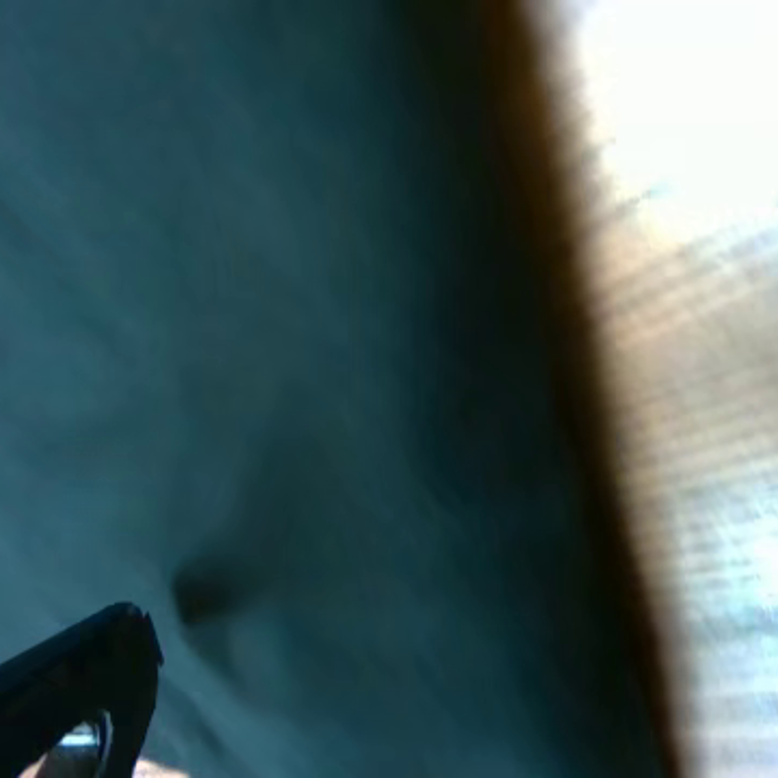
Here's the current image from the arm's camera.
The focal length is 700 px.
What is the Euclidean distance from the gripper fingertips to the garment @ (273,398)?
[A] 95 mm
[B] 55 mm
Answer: [B]
